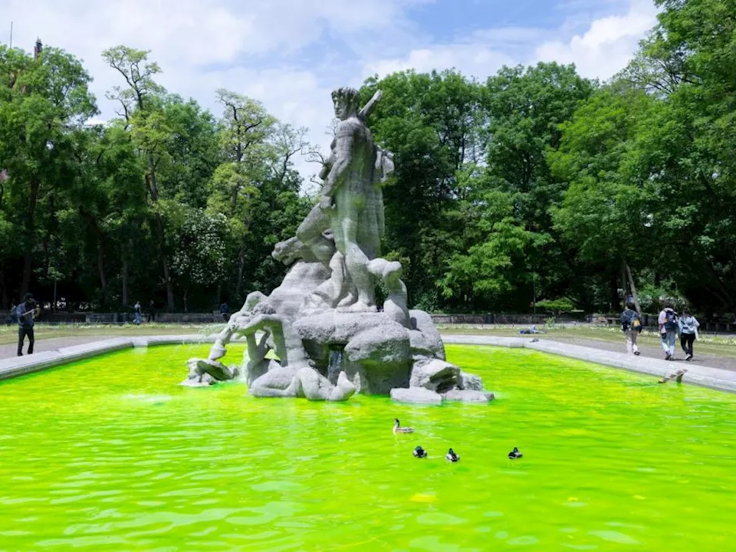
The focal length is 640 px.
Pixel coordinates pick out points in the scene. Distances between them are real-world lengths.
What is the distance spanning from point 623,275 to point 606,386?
31379 mm

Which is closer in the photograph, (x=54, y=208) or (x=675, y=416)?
(x=675, y=416)

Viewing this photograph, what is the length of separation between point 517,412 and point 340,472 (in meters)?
4.15

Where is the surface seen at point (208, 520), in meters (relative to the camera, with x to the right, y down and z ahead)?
(-1.17, 1.78, 4.63)

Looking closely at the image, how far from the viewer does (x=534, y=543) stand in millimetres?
4236

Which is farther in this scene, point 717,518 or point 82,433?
point 82,433

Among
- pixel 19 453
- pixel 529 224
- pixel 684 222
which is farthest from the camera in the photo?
pixel 529 224

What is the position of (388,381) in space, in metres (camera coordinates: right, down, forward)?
(0.34, 1.77, 10.72)

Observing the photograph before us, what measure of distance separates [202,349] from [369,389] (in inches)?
461

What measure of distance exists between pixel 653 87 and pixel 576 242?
993 cm

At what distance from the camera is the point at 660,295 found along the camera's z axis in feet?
163

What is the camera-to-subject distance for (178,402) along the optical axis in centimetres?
1016

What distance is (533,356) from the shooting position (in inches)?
756

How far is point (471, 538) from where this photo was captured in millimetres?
4304

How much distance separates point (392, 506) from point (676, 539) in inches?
77.8

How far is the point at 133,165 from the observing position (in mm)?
38988

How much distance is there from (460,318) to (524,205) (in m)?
9.50

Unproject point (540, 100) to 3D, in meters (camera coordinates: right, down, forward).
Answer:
(11.89, -12.12, 44.35)

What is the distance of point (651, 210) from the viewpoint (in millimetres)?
31802

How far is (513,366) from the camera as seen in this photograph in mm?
16090

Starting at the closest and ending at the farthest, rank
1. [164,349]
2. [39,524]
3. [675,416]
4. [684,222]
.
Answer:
[39,524], [675,416], [164,349], [684,222]

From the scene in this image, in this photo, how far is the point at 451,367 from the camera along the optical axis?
409 inches

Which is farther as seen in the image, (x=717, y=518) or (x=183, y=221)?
(x=183, y=221)
